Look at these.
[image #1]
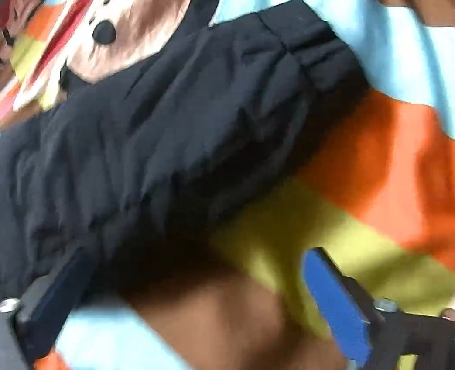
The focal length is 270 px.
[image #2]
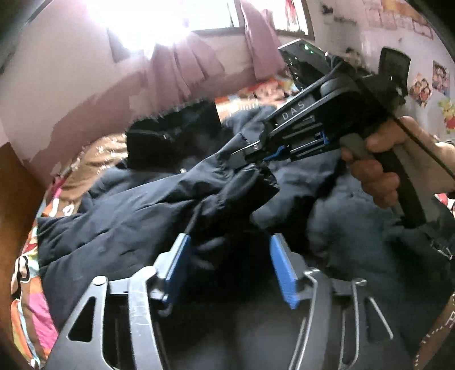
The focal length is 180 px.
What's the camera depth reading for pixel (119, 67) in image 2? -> 627 mm
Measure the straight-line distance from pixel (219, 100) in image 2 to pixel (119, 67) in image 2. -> 621 mm
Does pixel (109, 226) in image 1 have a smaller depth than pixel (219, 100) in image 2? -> yes
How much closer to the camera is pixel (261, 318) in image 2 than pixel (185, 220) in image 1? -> 51 mm
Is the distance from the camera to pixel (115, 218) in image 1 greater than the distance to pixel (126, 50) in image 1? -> no
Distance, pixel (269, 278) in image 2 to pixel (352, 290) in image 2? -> 83 mm
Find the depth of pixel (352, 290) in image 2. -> 52 mm
